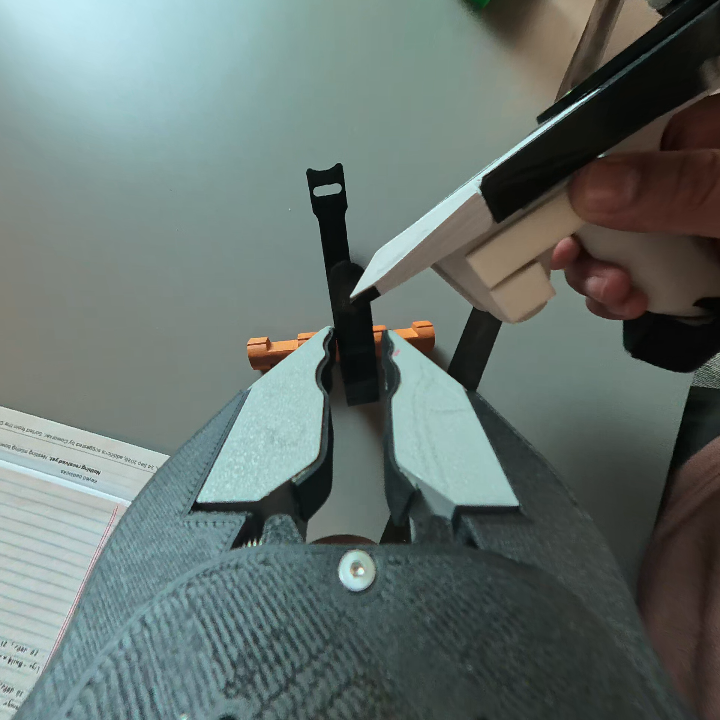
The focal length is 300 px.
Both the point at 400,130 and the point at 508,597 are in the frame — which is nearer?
the point at 508,597

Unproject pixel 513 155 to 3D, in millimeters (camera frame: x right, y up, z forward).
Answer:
(46, 61, 90)

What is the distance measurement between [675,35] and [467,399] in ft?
0.330

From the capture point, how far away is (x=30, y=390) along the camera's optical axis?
0.186 meters

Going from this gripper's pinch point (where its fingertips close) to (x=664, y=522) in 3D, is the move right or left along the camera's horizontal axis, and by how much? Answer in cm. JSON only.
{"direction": "right", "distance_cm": 21.4}

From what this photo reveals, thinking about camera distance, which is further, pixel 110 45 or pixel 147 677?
pixel 110 45

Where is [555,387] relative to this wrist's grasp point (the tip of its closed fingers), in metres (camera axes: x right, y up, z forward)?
(0.144, -0.035, 0.069)

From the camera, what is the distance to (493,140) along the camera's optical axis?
0.787 feet

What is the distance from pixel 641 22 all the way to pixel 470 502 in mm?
444

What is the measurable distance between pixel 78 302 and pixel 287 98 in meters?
0.206

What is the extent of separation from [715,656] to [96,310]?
0.389m

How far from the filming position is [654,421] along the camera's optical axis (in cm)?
22.5

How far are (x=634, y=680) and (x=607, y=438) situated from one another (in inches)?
9.03

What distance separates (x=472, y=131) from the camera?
0.239m

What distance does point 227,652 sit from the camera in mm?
42

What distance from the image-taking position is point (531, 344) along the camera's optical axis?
0.732 ft

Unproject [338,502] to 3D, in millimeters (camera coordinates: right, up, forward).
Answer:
(-14, -93, 197)

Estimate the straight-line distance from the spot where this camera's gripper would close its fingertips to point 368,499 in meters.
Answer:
0.117

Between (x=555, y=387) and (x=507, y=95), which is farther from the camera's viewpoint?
(x=507, y=95)

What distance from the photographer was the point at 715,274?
117 mm

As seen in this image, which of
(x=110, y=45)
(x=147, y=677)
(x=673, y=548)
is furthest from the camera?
(x=110, y=45)

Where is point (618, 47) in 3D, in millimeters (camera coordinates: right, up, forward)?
(224, 271, 262)

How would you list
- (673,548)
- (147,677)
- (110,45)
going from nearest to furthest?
(147,677) < (673,548) < (110,45)

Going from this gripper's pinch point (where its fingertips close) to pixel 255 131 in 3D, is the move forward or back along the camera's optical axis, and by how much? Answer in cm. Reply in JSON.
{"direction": "forward", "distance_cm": 6.9}

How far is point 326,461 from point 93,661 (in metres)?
0.046

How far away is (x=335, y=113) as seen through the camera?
0.230m

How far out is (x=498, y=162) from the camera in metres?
0.096
